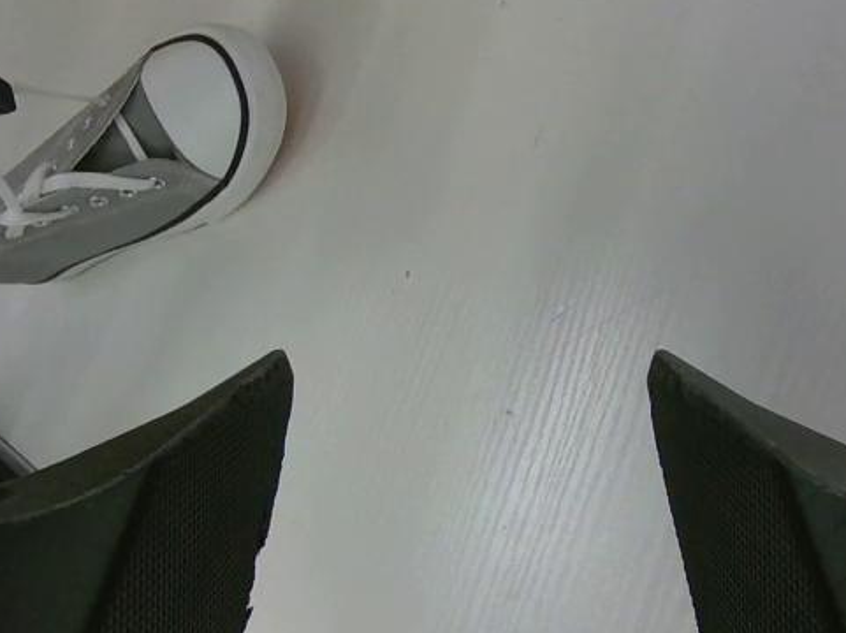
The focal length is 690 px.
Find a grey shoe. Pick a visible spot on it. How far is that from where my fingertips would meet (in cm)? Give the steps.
Where the fingertips would meet: at (466, 368), depth: about 14.9 cm
Grey shoe: at (171, 148), depth: about 33.1 cm
Ahead = object depth - fingertip depth = 33.1 - 14.9 = 18.2 cm
Right of the fingertips: about -14.5 cm
Down from the fingertips: about -8.1 cm
Distance = sqrt(ahead^2 + right^2 + down^2) = sqrt(18.2^2 + (-14.5)^2 + (-8.1)^2) = 24.6 cm
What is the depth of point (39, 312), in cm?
46.3
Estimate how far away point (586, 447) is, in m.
0.27
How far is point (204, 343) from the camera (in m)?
0.38
